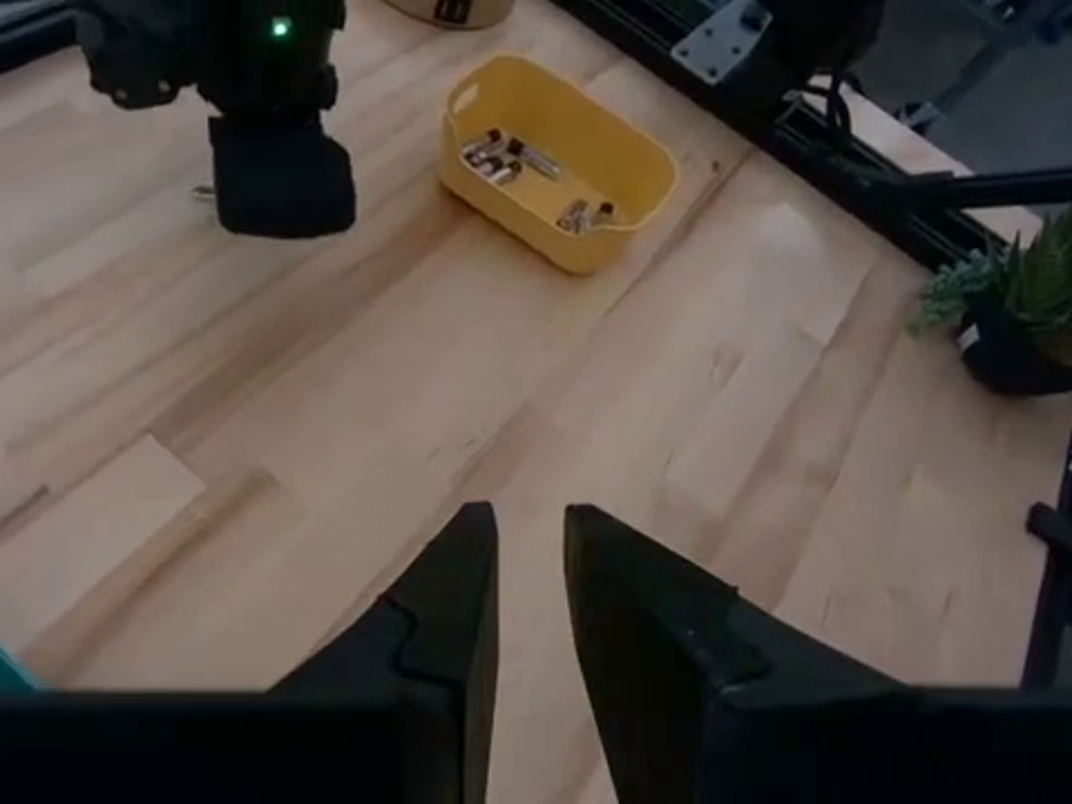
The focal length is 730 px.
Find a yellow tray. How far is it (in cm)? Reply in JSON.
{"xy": [514, 99], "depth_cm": 52.0}
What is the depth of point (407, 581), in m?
0.078
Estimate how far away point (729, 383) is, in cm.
48.5
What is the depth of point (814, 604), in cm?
41.9
